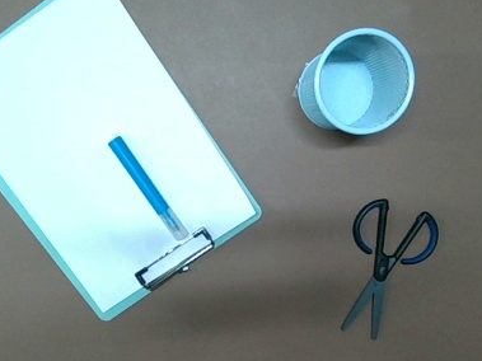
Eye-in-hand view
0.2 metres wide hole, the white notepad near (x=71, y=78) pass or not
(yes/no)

No.

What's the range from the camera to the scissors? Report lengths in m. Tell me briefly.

Roughly 0.561 metres from the viewpoint.

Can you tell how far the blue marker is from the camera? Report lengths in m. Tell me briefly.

0.514 metres, roughly.

